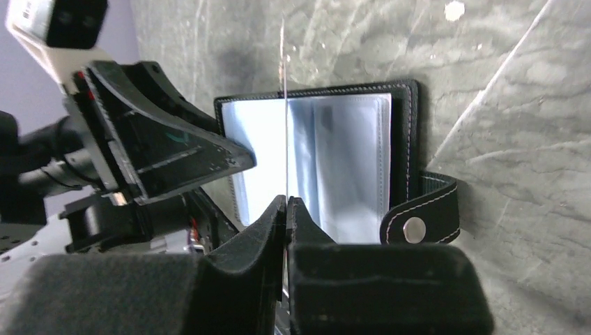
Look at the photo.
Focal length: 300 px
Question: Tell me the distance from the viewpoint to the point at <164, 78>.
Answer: Around 24.7 centimetres

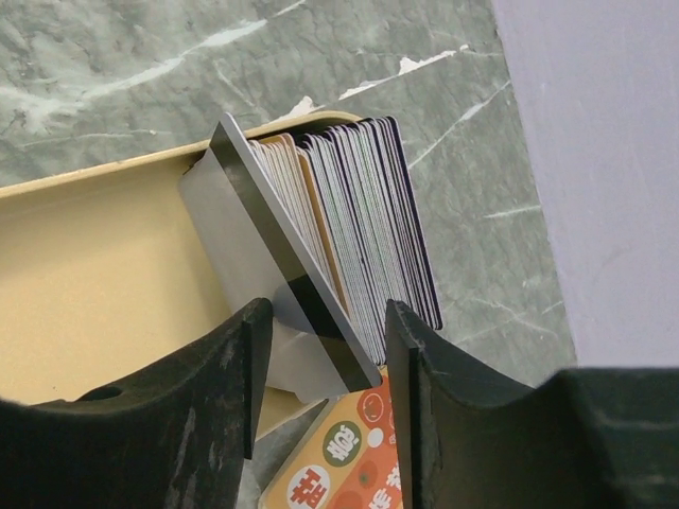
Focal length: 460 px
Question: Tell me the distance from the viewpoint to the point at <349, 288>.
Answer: Around 16.4 centimetres

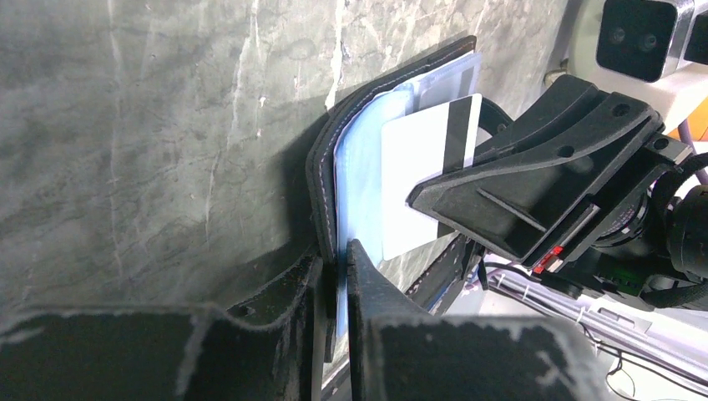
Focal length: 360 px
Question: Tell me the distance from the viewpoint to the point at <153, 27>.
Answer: Around 7.0 centimetres

